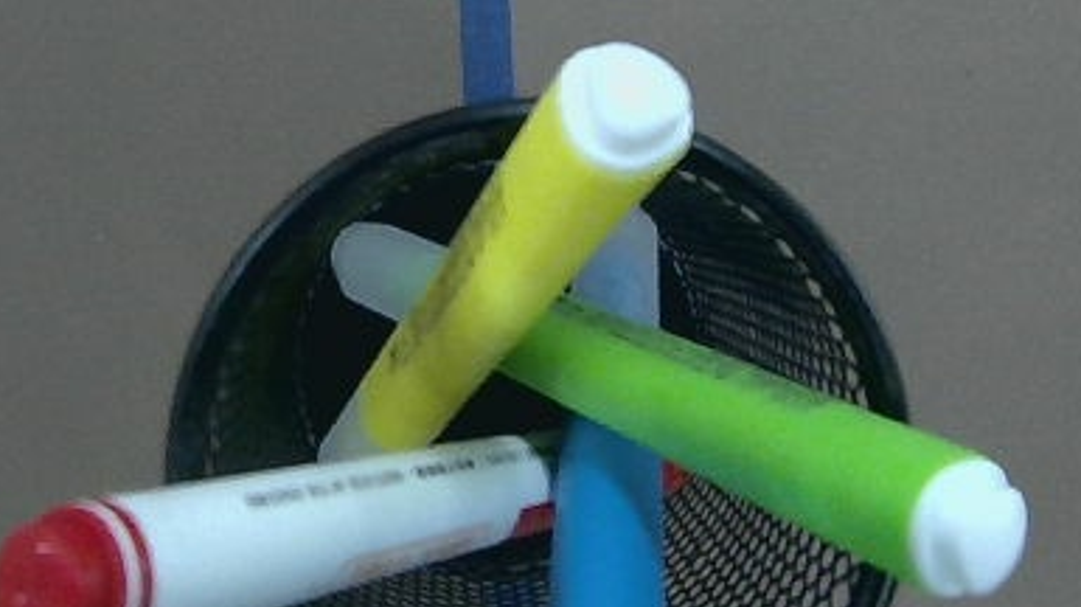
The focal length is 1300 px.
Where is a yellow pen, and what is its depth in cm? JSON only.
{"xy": [515, 259], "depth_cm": 15.7}
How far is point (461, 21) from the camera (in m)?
0.253
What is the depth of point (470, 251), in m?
0.164
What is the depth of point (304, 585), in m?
0.146
